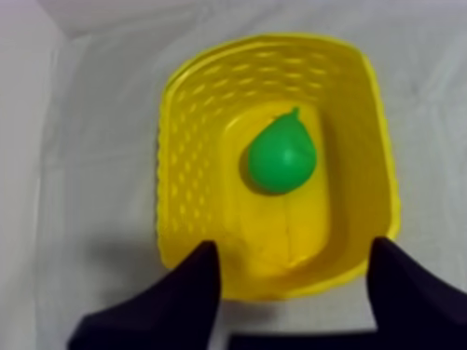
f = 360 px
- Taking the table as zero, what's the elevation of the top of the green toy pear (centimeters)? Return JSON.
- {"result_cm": 7.2}
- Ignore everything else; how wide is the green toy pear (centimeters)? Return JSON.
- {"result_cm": 6.9}
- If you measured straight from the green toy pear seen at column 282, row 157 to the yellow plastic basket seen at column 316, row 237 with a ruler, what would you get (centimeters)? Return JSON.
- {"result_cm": 9.7}
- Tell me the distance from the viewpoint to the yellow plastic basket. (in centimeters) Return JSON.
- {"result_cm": 37.5}
